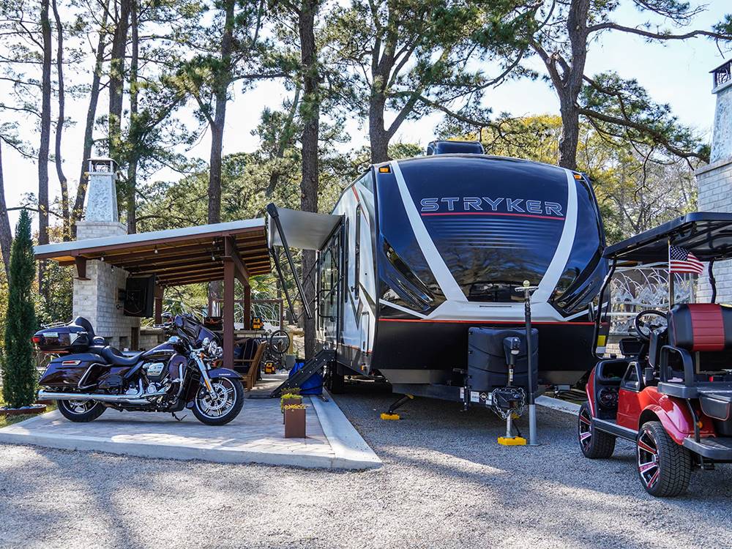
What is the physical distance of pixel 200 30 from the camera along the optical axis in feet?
76.0

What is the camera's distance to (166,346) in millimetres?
8359

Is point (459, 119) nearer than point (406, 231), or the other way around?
point (406, 231)

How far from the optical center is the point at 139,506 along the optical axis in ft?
15.8

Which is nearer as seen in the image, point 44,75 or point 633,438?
point 633,438

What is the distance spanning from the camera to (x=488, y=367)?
24.0ft

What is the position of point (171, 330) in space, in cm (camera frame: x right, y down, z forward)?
(-220, 63, 826)

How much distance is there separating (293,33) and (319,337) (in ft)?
34.2

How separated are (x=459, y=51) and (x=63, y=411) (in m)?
12.3

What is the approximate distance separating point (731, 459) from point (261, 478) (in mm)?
3303

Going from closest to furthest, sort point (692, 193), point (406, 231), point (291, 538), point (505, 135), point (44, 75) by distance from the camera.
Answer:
point (291, 538), point (406, 231), point (505, 135), point (44, 75), point (692, 193)

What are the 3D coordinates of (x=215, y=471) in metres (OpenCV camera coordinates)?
(-1.22, 1.60, 5.92)

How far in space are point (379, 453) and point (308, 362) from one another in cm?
451

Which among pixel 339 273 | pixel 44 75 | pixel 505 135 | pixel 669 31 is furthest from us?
pixel 44 75

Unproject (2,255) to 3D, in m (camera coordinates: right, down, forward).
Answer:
(-11.49, -0.61, 23.06)

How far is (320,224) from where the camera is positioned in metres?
11.2

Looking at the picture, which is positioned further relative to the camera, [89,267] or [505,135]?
[505,135]

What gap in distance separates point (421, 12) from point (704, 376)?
13.5 meters

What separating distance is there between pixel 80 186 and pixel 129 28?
5.75 m

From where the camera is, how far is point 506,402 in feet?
23.6

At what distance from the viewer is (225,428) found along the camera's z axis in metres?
7.85

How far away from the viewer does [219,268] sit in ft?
53.3

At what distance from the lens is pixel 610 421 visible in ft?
20.0
